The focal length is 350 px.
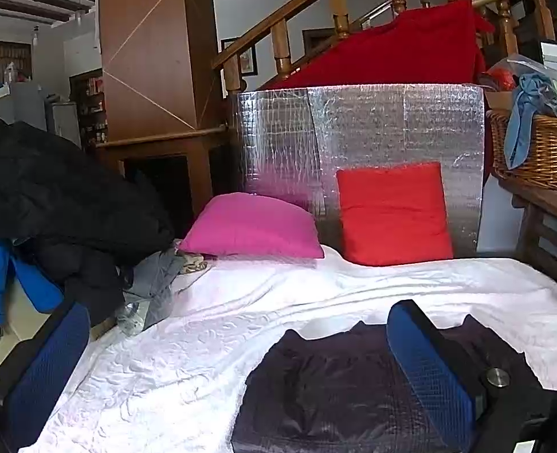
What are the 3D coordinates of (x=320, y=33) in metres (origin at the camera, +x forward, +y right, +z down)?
(4.126, 0.617, -2.512)

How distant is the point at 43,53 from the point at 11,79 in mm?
1224

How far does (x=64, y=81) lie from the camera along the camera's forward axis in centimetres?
455.3

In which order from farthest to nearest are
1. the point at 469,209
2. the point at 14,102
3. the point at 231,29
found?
the point at 231,29
the point at 14,102
the point at 469,209

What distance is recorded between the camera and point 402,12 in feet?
3.707

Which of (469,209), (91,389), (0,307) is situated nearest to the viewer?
(0,307)

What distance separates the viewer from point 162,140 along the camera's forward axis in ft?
3.842

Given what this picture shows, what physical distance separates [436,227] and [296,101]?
0.691m

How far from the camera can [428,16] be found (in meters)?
1.103

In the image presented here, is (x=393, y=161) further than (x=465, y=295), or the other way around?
(x=393, y=161)

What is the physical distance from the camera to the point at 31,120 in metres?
3.550

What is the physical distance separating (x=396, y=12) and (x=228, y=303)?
4.100 feet

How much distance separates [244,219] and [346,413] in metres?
0.643

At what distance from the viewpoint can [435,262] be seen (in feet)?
3.471

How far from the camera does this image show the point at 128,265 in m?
0.867

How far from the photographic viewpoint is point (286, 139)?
1330mm

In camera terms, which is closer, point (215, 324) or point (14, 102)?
point (215, 324)

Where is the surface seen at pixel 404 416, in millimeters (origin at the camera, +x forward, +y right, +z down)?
(437, 189, 276)

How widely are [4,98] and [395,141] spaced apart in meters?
4.298

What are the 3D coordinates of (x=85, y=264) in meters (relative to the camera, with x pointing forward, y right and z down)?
(0.686, -0.420, 0.090)

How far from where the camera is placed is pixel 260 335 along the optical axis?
2.548 feet

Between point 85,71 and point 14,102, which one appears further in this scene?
point 85,71

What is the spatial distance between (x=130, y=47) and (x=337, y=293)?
3.599 ft
